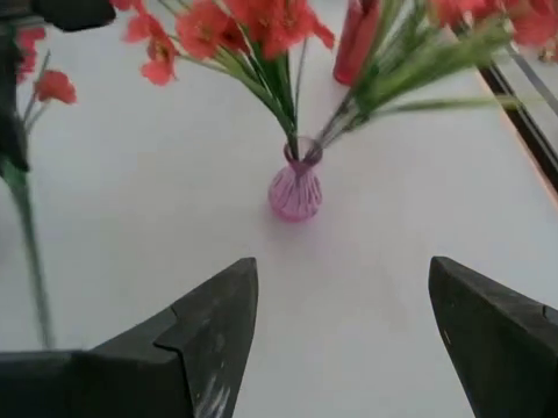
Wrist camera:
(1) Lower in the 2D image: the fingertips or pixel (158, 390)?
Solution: pixel (158, 390)
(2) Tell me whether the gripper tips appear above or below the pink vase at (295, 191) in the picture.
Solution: below
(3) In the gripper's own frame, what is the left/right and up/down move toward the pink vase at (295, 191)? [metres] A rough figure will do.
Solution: left: 0.03; down: 0.07
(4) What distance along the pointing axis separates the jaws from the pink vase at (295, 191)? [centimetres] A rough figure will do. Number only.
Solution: 29
